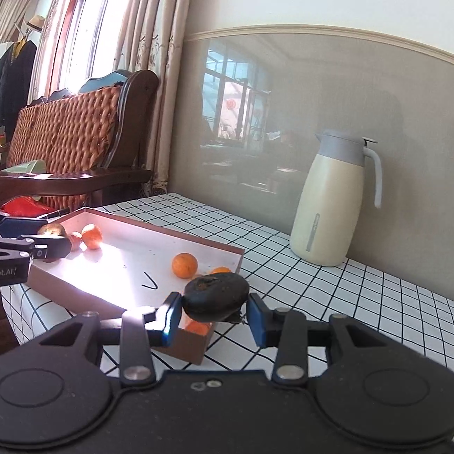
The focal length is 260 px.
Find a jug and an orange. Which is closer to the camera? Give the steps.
Jug: at (326, 216), depth ≈ 46.2 cm
Orange: at (185, 264), depth ≈ 38.1 cm
Compare the depths: 38.1 < 46.2
Closer to the camera: orange
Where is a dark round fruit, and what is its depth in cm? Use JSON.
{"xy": [212, 297], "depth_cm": 13.4}
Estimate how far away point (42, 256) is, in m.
0.171
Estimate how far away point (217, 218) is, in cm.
67.1
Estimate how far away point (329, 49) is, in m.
0.472
